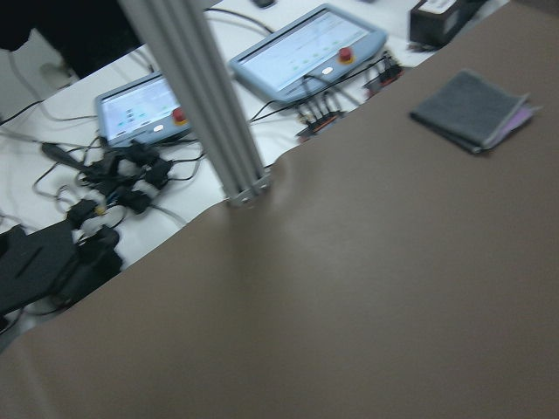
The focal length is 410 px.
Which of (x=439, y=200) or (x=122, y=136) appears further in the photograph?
(x=122, y=136)

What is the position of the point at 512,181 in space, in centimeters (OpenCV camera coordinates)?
(28.3, -3.8, 49.5)

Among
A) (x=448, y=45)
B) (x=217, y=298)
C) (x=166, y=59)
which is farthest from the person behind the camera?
(x=448, y=45)

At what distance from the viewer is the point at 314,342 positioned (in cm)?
44.0

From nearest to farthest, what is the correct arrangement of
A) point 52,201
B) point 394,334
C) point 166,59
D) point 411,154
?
point 166,59 → point 394,334 → point 411,154 → point 52,201

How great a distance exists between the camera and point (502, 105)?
1.780 ft

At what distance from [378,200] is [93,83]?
755 millimetres

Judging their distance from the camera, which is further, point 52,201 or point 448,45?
point 52,201

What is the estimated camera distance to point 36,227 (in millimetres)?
717

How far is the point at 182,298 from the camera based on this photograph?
19.78 inches

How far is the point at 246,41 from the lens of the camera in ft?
3.05

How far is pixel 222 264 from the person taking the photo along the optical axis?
51.6 cm

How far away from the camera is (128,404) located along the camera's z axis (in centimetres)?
44.6

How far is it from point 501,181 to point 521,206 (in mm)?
41

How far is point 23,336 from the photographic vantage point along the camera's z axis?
0.52m

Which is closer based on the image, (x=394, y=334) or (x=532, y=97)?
(x=394, y=334)

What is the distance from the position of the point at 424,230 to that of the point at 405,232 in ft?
0.07

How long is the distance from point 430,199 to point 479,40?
315 mm

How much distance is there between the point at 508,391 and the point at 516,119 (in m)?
0.34

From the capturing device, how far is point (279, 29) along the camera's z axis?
36.89 inches

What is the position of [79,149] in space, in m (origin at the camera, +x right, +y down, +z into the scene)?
(-0.400, -0.124, 0.809)

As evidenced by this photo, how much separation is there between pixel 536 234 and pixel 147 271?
0.47m

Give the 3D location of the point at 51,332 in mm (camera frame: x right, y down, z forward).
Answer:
(-289, 152, 512)
